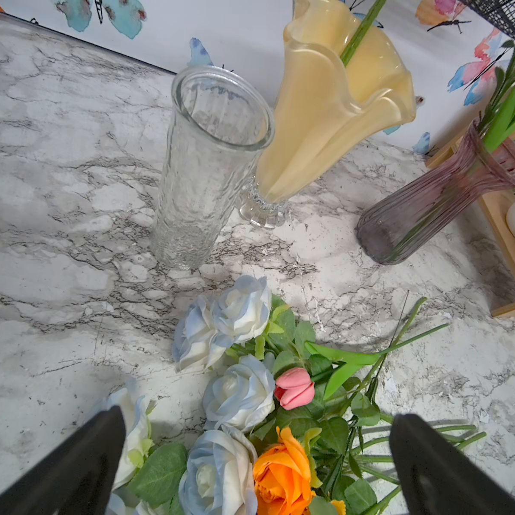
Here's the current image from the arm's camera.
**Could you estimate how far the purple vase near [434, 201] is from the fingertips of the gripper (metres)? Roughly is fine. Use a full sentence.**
Measured from the fingertips, the purple vase near [434, 201] is 0.39 m away.

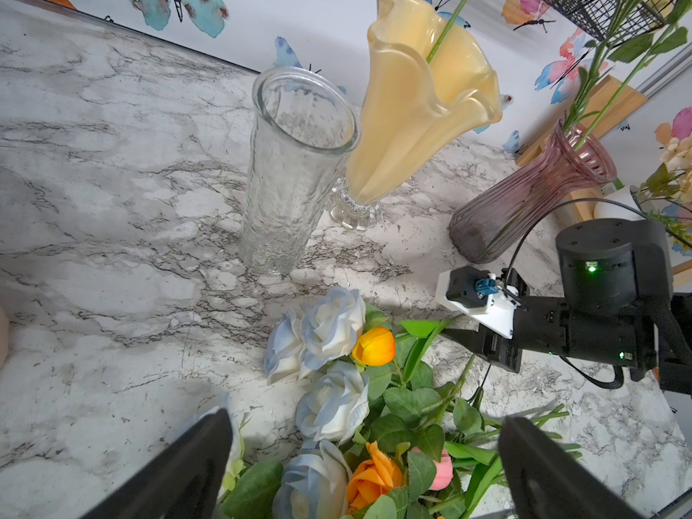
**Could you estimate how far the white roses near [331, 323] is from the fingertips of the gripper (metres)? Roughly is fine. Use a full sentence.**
Measured from the fingertips, the white roses near [331, 323] is 0.16 m away.

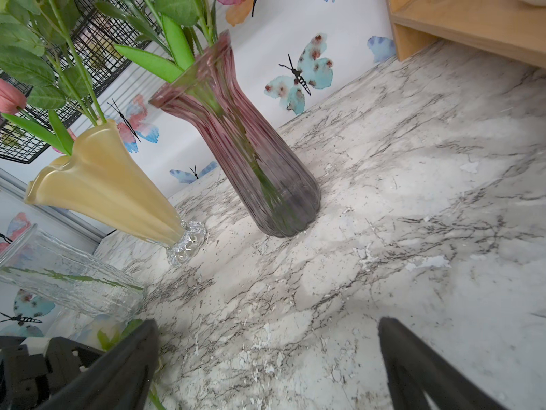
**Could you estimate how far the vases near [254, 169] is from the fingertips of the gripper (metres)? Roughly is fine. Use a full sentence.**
Measured from the fingertips, the vases near [254, 169] is 0.18 m away.

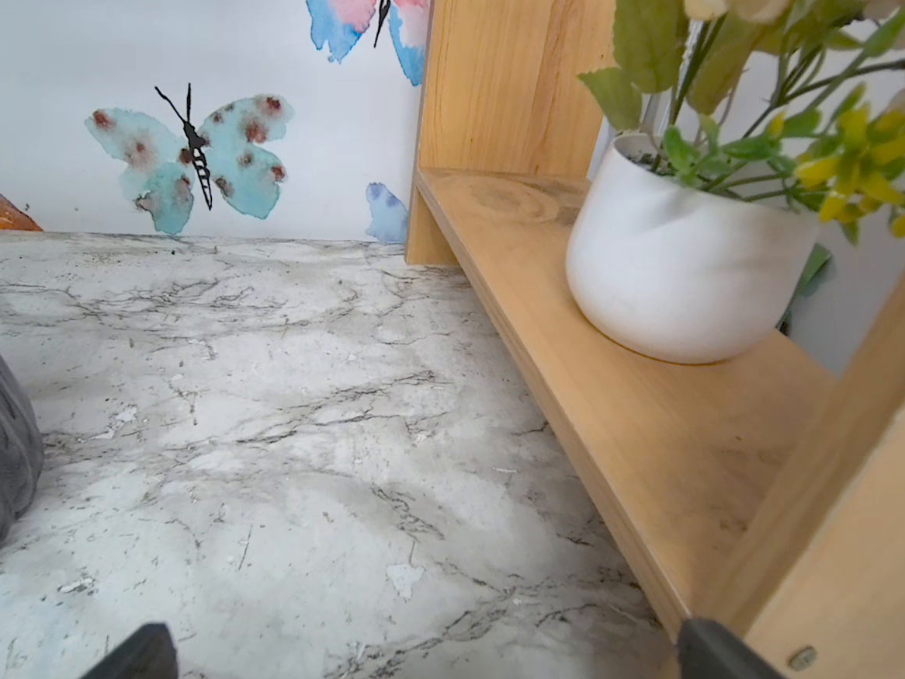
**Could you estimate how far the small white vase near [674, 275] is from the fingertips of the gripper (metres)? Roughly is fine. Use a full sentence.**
Measured from the fingertips, the small white vase near [674, 275] is 0.17 m away.

